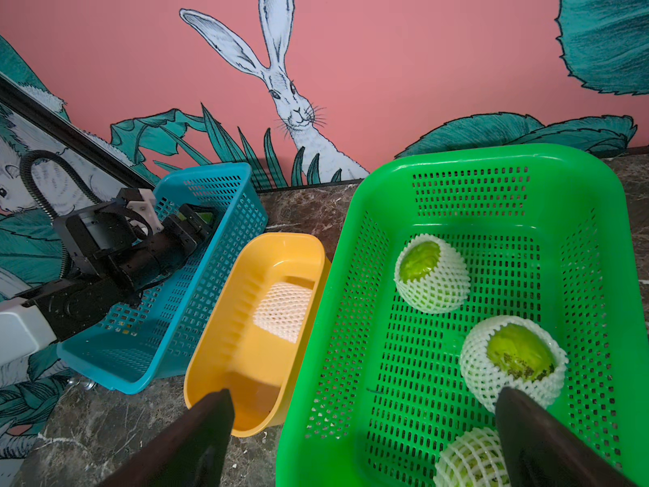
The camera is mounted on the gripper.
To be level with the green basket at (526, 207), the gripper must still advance 0.255 meters.
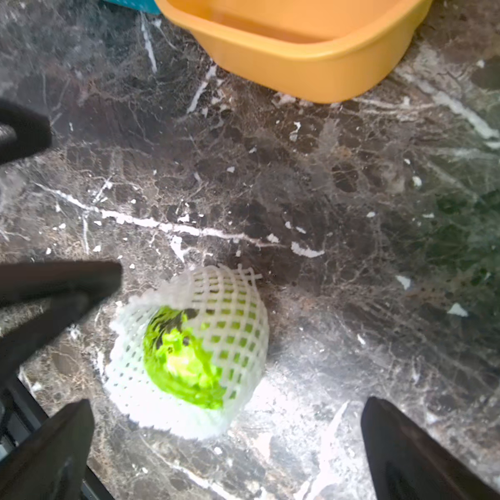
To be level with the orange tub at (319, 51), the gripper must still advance 0.084 meters.
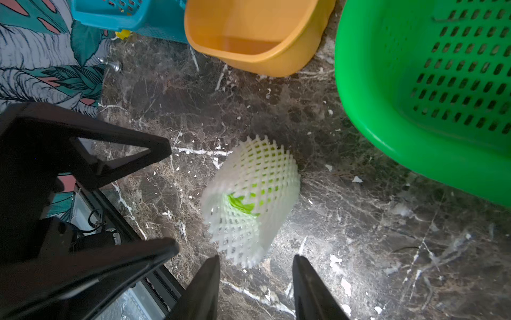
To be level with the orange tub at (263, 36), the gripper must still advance 0.211 meters.
